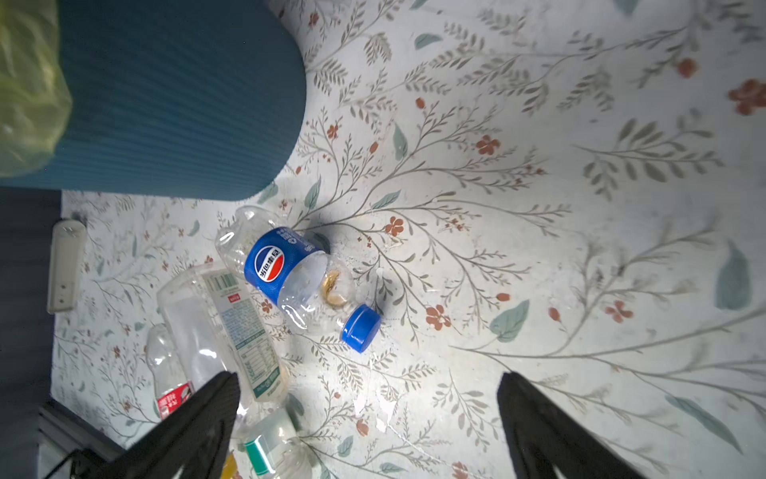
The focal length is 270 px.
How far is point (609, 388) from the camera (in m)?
0.163
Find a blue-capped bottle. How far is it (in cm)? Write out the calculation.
Pixel: (301, 276)
Opposite edges: (277, 304), (326, 253)
Size in the image = sqrt((326 - 277)^2 + (304 - 253)^2) = 71 px
True size: about 5.3 cm
Distance = focal length * true size / size in the image = 270 * 5.3 / 71 = 20.2 cm
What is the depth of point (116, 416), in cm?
41.3
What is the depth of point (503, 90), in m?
0.194
